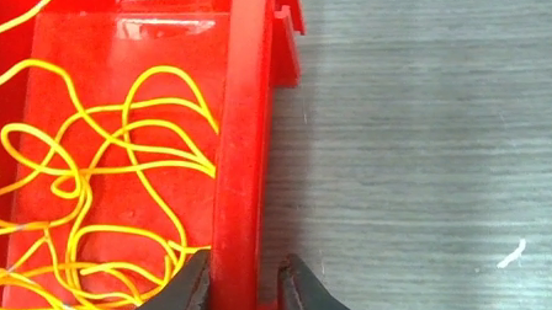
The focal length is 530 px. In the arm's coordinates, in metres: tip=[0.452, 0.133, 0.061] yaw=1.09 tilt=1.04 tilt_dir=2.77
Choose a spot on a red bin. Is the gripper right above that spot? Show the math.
Red bin: pixel (232, 144)
Going straight down, the gripper lands at: (245, 264)
Error right in the picture: about 0.002 m
Error up in the picture: about 0.027 m
Picture right, in the arm's axes = (cos(yaw), sin(yaw)) = (cos(1.09), sin(1.09)) = (0.462, 0.887)
Picture up, in the arm's axes = (-sin(yaw), cos(yaw)) = (-0.887, 0.462)
Move = error right * picture right + error up * picture up = 0.002 * (0.462, 0.887) + 0.027 * (-0.887, 0.462) = (-0.023, 0.014) m
Target = tip + move = (0.452, 0.133) + (-0.023, 0.014) = (0.429, 0.147) m
Distance to move = sqrt((-0.023)^2 + 0.014^2) = 0.027 m
Lined up (within 0.02 m)? 0.027 >= 0.02, so no
